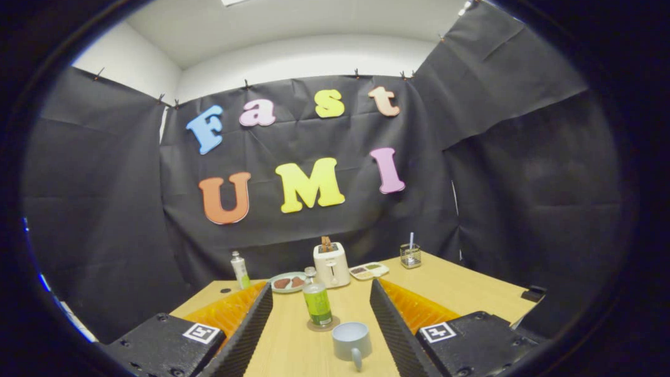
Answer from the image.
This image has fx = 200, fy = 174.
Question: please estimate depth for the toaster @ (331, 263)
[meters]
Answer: 0.717 m

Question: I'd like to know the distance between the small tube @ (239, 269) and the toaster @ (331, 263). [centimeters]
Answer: 40.1 cm

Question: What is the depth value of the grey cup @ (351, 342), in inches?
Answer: 10.8 in

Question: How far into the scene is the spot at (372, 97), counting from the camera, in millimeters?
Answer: 1265 mm

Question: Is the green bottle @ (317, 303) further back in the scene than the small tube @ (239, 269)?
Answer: no

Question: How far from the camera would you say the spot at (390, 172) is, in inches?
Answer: 45.8 in

